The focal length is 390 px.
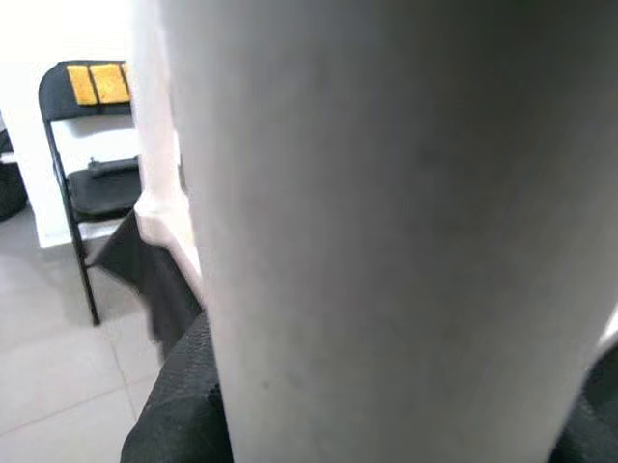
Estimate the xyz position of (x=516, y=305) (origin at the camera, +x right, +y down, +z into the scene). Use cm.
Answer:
(2.7, 1.0, 5.0)

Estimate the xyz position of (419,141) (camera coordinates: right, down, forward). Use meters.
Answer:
(0.013, -0.010, 0.044)

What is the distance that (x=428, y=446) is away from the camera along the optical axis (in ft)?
0.196

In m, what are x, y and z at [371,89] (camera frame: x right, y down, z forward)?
(0.007, -0.015, 0.044)

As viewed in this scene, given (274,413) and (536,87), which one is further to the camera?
(274,413)

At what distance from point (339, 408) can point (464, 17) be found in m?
0.054

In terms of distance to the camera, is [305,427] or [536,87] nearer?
[536,87]

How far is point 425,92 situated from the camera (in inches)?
1.69

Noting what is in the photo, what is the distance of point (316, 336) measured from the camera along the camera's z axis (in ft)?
0.180

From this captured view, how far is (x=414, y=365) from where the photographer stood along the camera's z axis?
54 millimetres

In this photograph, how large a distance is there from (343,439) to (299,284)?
2.8 cm

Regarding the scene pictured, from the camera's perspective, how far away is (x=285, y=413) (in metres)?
0.062

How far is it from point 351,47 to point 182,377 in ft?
0.198

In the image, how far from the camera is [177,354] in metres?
0.073

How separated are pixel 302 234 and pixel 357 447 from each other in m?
0.037

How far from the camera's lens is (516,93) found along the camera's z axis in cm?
4.2

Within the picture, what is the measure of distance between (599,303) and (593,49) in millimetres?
33

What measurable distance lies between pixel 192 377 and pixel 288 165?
45 mm

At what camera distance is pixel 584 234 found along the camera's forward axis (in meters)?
0.048

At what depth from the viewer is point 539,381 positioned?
5.5cm
